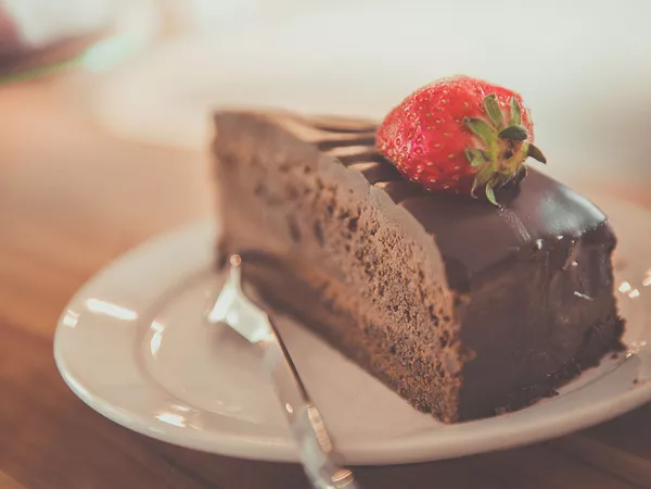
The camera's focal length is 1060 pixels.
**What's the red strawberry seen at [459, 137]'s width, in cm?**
roughly 2.9 cm

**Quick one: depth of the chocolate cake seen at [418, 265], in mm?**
roughly 280 mm

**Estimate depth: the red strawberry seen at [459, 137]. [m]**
roughly 0.268 m

